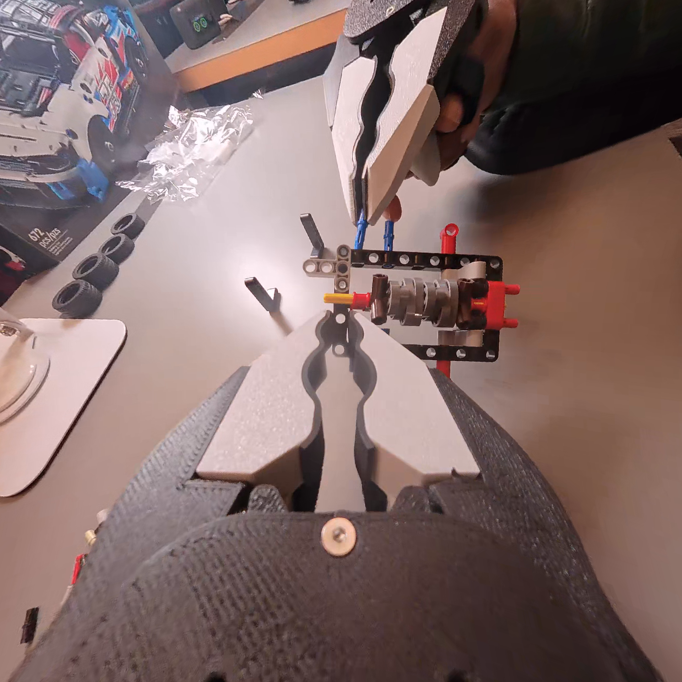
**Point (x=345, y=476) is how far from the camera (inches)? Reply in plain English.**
In this image, the depth of point (x=345, y=476) is roughly 6.7 inches.

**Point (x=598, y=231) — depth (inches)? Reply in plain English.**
The camera sees point (x=598, y=231) at a depth of 7.9 inches.

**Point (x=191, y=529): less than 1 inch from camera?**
No

